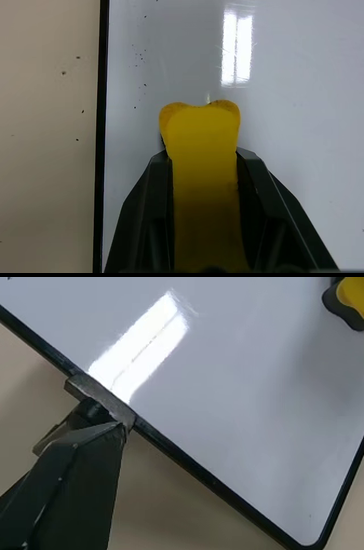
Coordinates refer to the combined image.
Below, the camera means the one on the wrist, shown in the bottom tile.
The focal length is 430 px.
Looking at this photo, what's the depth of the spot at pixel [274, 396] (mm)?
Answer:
212 millimeters
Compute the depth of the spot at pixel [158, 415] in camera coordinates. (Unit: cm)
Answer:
18.8 centimeters
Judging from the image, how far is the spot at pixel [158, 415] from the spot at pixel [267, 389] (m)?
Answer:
0.060 meters
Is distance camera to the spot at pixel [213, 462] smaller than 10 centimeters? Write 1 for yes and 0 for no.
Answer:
0
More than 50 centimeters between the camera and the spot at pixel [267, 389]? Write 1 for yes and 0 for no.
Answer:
0
